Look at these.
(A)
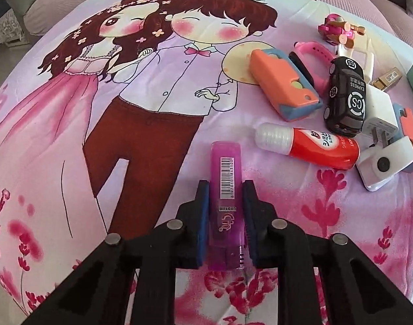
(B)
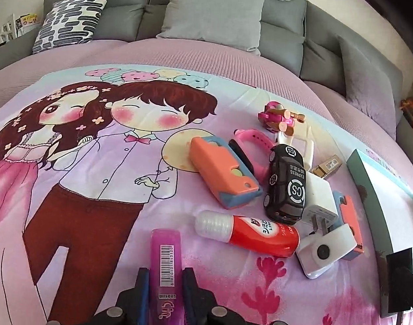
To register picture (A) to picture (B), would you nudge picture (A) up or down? Down.
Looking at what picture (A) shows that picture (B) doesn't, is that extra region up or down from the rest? Down.
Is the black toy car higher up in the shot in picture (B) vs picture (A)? No.
